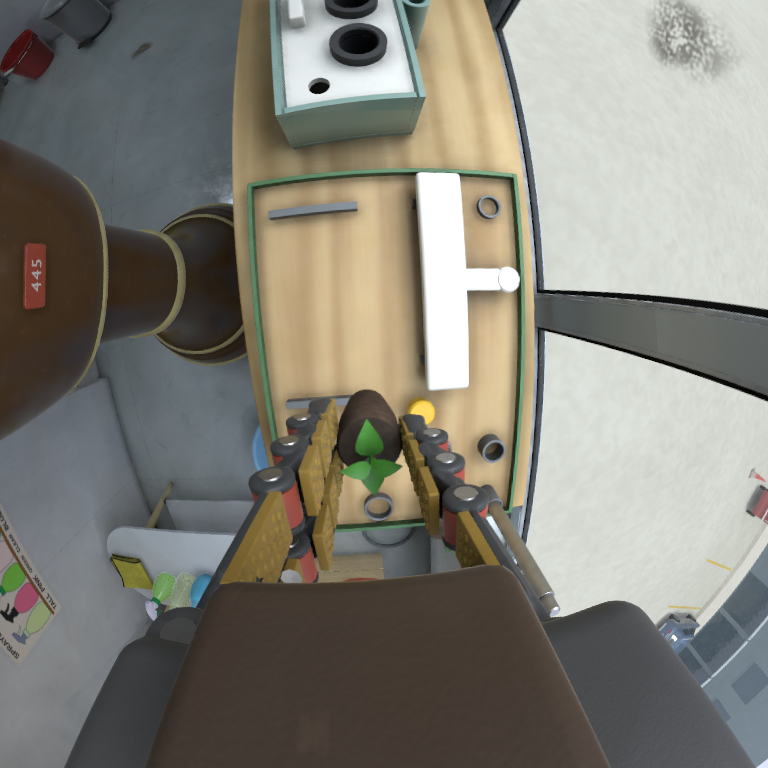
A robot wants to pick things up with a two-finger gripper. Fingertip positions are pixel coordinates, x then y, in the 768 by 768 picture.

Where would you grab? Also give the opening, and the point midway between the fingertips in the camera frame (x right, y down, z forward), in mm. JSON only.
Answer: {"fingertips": [[312, 197], [314, 225]], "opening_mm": 31, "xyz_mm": [-71, -175, 319]}

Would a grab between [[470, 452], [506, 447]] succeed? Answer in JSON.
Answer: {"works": true}

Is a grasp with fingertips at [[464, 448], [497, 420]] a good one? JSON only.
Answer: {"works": false, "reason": "slips"}

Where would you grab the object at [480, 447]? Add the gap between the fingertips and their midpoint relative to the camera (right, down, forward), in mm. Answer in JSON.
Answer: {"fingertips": [[472, 458], [505, 431]], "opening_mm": 50, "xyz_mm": [124, 72, 394]}

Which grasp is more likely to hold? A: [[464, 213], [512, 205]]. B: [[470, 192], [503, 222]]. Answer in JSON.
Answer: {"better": "B", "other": "blocked"}

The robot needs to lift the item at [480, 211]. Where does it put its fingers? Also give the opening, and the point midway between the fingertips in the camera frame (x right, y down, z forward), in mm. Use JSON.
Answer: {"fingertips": [[473, 224], [499, 192]], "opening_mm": 51, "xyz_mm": [109, -187, 328]}

